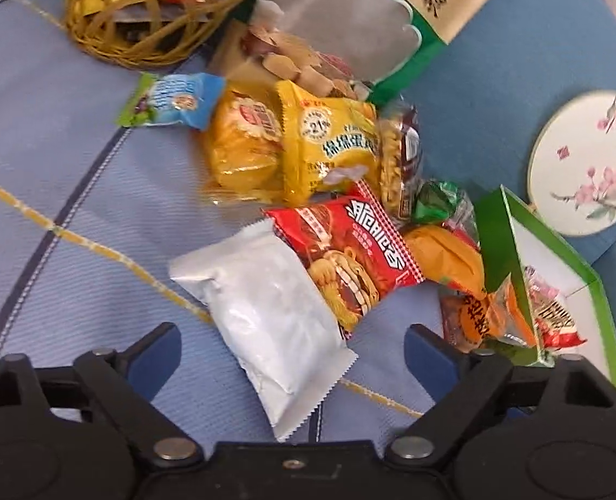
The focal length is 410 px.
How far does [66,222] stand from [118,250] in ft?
0.101

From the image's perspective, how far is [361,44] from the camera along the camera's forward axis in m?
0.287

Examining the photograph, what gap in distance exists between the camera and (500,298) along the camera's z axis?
11.77 inches

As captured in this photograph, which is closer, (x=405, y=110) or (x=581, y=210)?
(x=405, y=110)

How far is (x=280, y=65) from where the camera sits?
28.7cm

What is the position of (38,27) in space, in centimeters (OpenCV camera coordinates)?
(-20.2, -16.6, 21.9)

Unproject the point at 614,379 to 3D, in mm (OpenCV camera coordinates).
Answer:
(417, 180, 412)

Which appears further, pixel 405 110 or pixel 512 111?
pixel 512 111

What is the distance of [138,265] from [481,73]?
366 mm

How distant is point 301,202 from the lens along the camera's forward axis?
0.282 m

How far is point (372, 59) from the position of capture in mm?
301

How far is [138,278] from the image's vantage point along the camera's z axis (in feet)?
0.609

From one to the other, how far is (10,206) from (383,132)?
0.267 m

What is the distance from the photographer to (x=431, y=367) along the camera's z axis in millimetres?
118

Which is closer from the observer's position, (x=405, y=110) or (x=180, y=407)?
(x=180, y=407)

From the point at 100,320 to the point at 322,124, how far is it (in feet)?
0.646

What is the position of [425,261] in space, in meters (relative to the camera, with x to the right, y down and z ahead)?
(0.095, 0.009, 0.317)

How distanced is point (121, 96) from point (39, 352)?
0.180 metres

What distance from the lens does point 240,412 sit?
7.20 inches

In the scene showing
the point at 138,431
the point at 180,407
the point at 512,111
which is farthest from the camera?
the point at 512,111

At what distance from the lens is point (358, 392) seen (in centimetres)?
24.1

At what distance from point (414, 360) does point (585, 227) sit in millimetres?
480

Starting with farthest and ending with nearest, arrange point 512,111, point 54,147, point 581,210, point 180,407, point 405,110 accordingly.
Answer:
1. point 581,210
2. point 512,111
3. point 405,110
4. point 54,147
5. point 180,407
